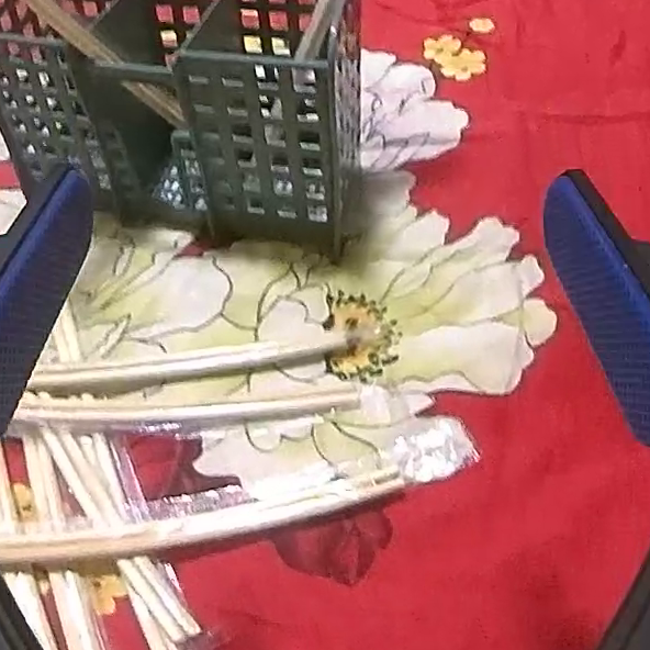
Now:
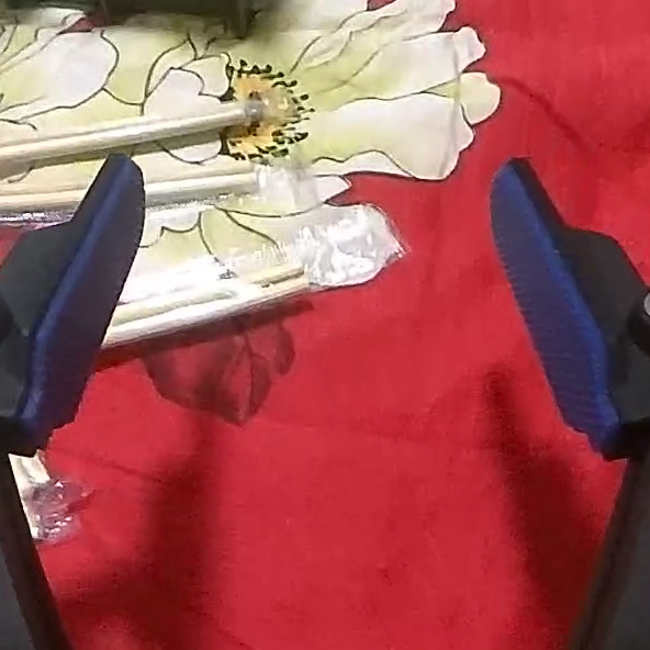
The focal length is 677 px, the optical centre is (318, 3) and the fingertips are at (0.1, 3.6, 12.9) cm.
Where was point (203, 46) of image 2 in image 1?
[304, 275]
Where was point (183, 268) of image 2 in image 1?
[303, 472]
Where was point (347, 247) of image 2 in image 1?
[433, 451]
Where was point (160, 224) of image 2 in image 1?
[279, 433]
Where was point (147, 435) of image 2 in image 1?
[277, 595]
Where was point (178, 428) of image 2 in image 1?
[301, 590]
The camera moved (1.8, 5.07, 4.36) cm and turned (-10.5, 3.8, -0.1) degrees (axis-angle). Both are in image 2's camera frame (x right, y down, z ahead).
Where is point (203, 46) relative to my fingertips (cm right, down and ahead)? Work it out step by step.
Same point in image 1: (304, 275)
Lens distortion: too large to triangulate
Estimated depth: about 25.1 cm
Right of the camera = (x - centre x) * depth / focal length = (203 - 318) * 25.1 / 677 = -4.3 cm
Down from the camera = (y - centre y) * depth / focal length = (46 - 3) * 25.1 / 677 = 1.6 cm
From the fingertips = (right, down, depth) - fingertips = (-4.3, 1.6, 25.1) - (0.1, 3.6, 12.9) = (-4.4, -2.0, 12.2) cm
Would closing now pinch that exact spot? no
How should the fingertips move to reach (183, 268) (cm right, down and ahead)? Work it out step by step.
Same point in image 1: (303, 472)
Lens distortion: too large to triangulate
Estimated depth: about 17.8 cm
Right of the camera: about -3.8 cm
Down from the camera: about 7.5 cm
From the fingertips = (right, down, depth) - fingertips = (-3.8, 7.5, 17.8) - (0.1, 3.6, 12.9) = (-3.9, 3.9, 4.9) cm
Would closing now pinch that exact spot? no
